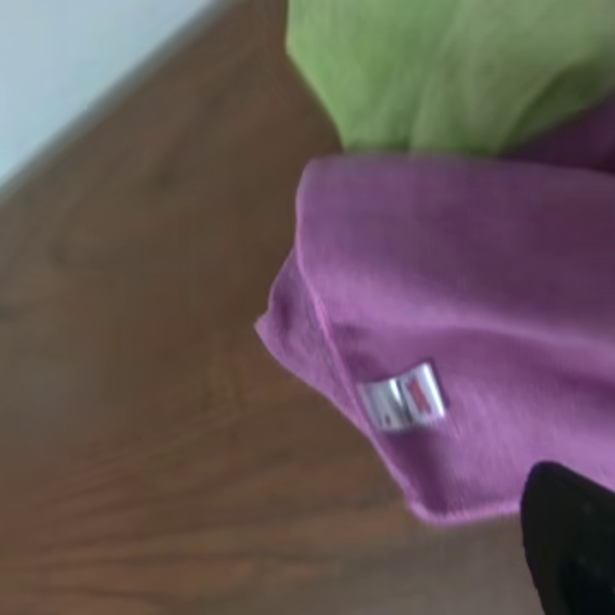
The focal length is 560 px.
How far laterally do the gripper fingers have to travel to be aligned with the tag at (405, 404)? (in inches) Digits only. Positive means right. 2.5
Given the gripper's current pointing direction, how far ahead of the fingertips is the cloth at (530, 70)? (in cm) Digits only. 15.8
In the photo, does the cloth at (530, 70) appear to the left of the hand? no
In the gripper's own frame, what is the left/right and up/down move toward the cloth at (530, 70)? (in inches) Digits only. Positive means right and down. 4.2, -2.6
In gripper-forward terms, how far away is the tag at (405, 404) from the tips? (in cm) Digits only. 11.6
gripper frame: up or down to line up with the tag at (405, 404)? down
